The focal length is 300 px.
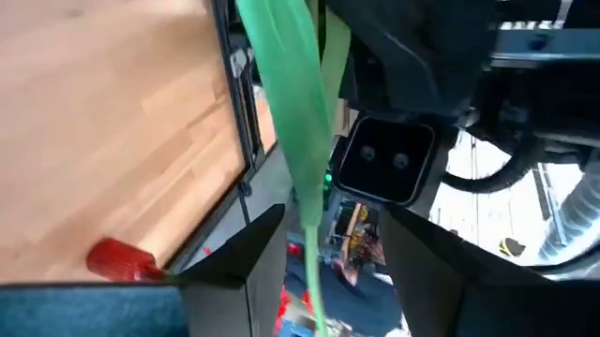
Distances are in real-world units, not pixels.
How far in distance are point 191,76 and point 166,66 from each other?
6.9 cm

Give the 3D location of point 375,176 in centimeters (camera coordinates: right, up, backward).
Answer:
(4.4, -0.5, -18.0)

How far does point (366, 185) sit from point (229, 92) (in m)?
0.633

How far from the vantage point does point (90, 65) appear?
16.66 inches

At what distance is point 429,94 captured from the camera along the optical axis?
130 mm

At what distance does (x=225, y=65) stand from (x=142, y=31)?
0.773 feet

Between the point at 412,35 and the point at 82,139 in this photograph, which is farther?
the point at 82,139

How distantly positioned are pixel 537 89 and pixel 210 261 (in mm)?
153

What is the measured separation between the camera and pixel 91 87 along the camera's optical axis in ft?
1.412

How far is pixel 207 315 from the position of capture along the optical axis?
43mm

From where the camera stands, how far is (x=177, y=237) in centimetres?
66.7

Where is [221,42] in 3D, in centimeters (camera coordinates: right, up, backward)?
(-17.5, 28.1, -67.6)

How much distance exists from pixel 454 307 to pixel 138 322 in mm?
58

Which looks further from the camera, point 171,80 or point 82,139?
point 171,80

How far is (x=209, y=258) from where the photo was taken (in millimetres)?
66

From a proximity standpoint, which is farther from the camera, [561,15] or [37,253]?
[37,253]

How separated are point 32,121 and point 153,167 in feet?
0.683

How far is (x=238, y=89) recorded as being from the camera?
2.478ft

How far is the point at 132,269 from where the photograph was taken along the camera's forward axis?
469 millimetres

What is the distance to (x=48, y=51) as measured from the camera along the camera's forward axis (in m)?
0.373

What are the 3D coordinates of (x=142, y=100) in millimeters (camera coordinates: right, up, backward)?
(-269, 115, -515)

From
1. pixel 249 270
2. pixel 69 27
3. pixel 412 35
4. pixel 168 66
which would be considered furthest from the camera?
pixel 168 66

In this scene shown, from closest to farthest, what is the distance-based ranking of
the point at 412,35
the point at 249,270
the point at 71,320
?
the point at 71,320 → the point at 249,270 → the point at 412,35
